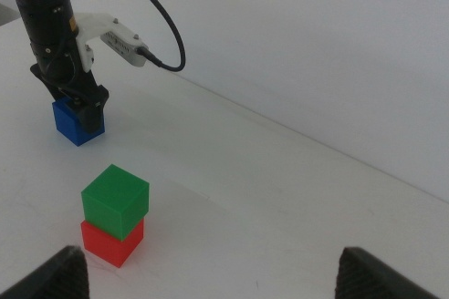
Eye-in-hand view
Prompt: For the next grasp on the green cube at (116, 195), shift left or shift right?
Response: Left

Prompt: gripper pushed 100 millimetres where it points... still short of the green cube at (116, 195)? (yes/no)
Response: Yes

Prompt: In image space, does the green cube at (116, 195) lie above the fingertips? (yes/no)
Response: Yes

